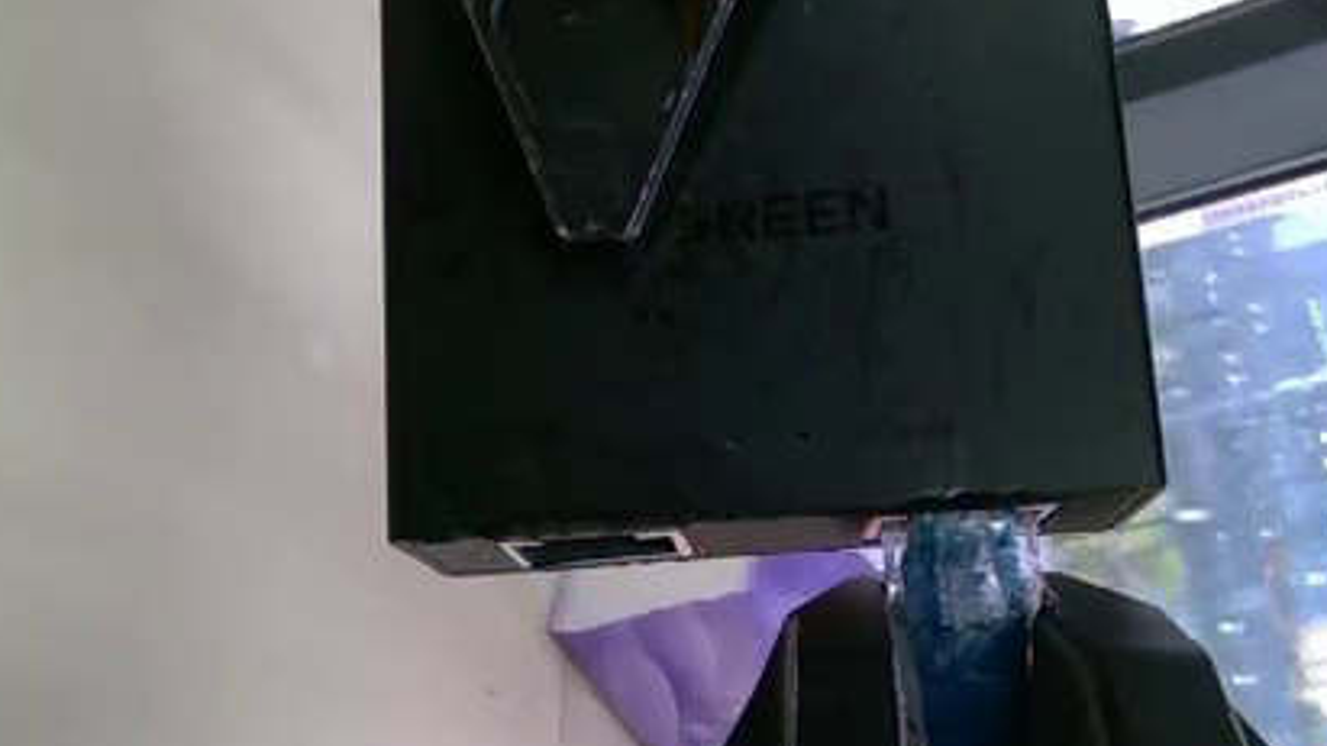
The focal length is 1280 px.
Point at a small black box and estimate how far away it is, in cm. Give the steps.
Pixel: (876, 308)
Endpoints: (390, 276), (1130, 224)
Apparent span = √((1130 - 390)² + (276 - 224)²) = 742 px
Actual span ≈ 6.0 cm
Depth = focal length × actual span / apparent span = 1280 × 6.0 / 742 = 10.4 cm
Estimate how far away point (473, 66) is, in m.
0.107
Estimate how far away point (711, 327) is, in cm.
10.1
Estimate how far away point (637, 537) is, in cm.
10.3
